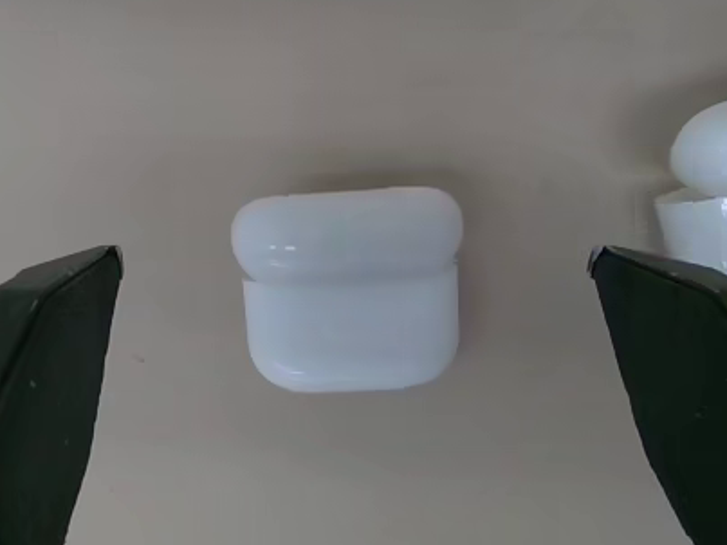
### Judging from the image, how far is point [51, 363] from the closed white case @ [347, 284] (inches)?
3 in.

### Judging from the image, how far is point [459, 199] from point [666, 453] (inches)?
3 in.

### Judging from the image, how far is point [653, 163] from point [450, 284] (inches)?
2 in.

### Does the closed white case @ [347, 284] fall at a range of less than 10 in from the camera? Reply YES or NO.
YES.

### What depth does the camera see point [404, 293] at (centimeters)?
15 cm.

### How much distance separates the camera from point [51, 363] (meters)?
0.07 m.

